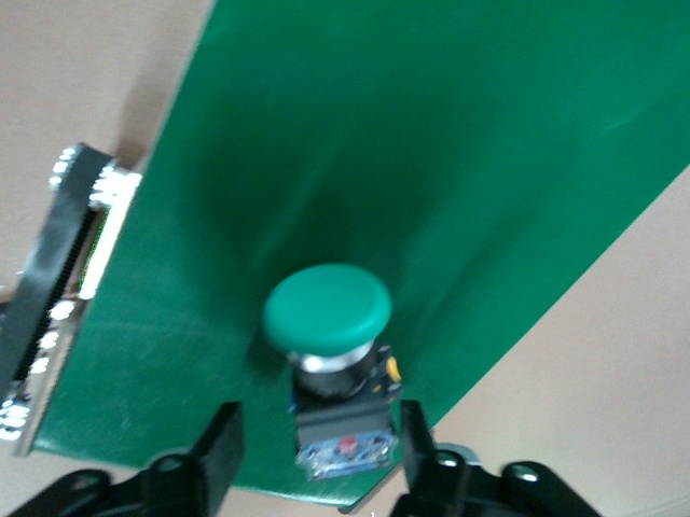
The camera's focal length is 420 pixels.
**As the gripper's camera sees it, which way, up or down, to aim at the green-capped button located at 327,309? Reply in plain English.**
Up from the camera's view.

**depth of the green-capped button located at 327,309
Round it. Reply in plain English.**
I'd estimate 12 cm.

